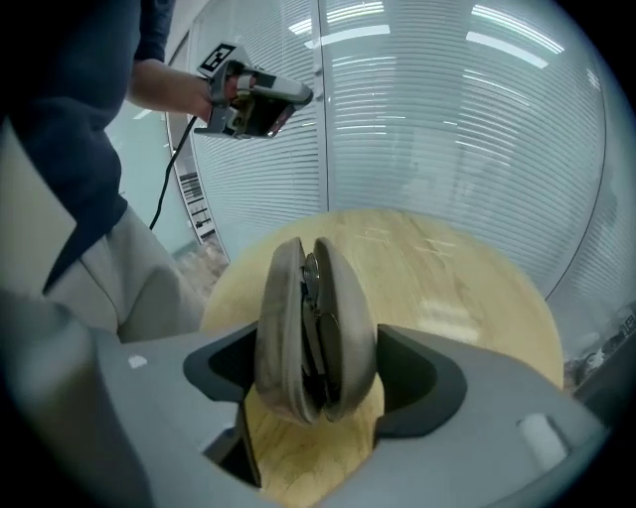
What's the camera depth reading for the point at (419, 159), in inches? Round it. Format: JSON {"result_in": 14}
Compute the depth of the point at (440, 211) in camera coordinates. Answer in inches. Round it. Format: JSON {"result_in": 15}
In this picture, how far from the camera is the point at (287, 155), in inches? Round it. Format: JSON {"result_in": 22}
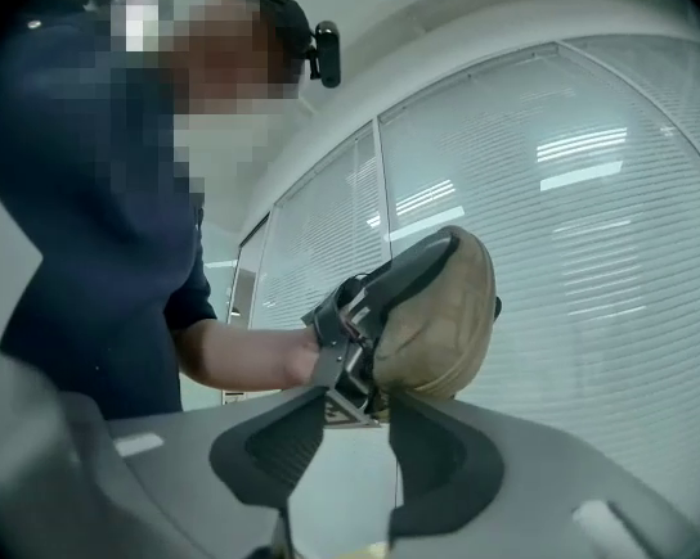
What's the camera depth reading for the point at (395, 234), in inches? Round it. Format: JSON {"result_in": 25}
Compute the depth of the point at (384, 131) in camera coordinates. Answer in inches. Round it. Format: JSON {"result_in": 35}
In this picture, how far from the camera is the point at (292, 216), in inches? Round it. Format: JSON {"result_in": 57}
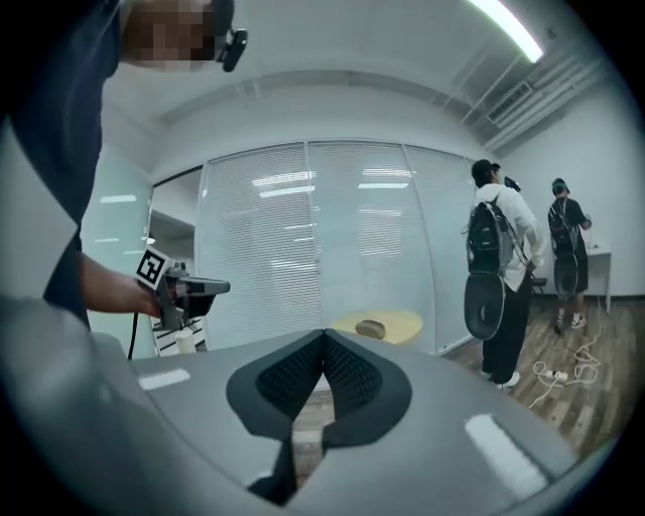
What's the camera depth reading for the point at (421, 291), in inches? Round it. Format: JSON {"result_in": 50}
Compute the depth of the point at (260, 158) in camera coordinates. Answer in inches. Round it. Format: JSON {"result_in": 54}
In this picture, how far from the camera is the point at (348, 214), in inches? Round it. Format: JSON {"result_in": 52}
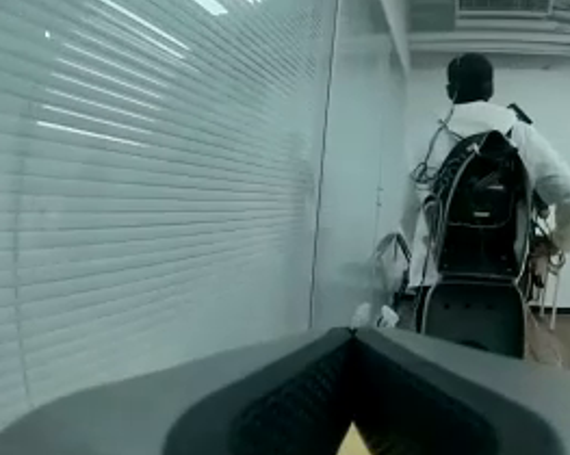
What's the camera depth reading for the point at (315, 239), in inches? Round it. Format: JSON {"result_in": 47}
Compute the depth of the point at (137, 289) in camera coordinates. Answer in inches. Round it. Format: JSON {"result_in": 22}
In this picture, how far from the camera is the point at (204, 297), in inches? Round it. Format: JSON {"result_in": 28}
